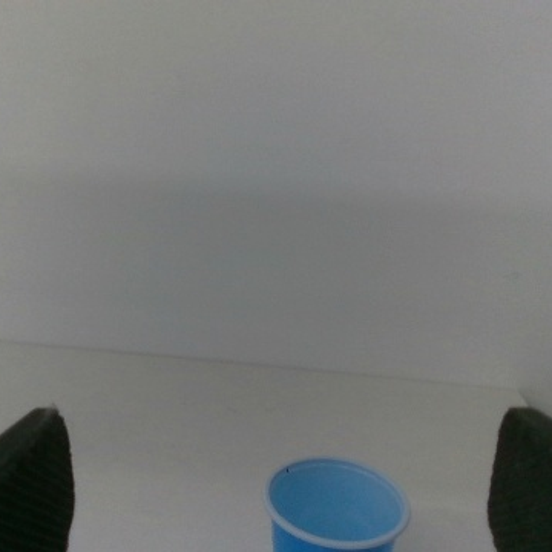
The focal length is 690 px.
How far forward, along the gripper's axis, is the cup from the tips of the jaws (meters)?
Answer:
0.203 metres
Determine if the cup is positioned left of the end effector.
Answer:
nope
